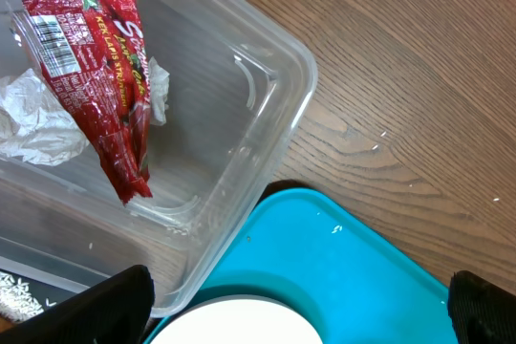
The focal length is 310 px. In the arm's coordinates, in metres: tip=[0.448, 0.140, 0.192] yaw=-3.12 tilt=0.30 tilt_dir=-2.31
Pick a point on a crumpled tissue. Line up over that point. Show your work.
Crumpled tissue: at (34, 134)
Going straight down, the gripper lands at: (255, 159)
Gap right in the image: about -0.147 m
Gap up in the image: about 0.030 m
Image right, in the arm's axes = (cos(yaw), sin(yaw)) = (cos(-3.12), sin(-3.12)) = (-1.000, -0.022)
Image up, in the arm's axes = (-sin(yaw), cos(yaw)) = (0.022, -1.000)
Move = gap right * image right + gap up * image up = -0.147 * (-1.000, -0.022) + 0.030 * (0.022, -1.000) = (0.148, -0.027) m
New position = tip + move = (0.448, 0.140) + (0.148, -0.027) = (0.596, 0.113) m
Length of the move = sqrt(0.148^2 + (-0.027)^2) = 0.150 m
Already lined up (within 0.02 m)? 0.150 >= 0.02, so no
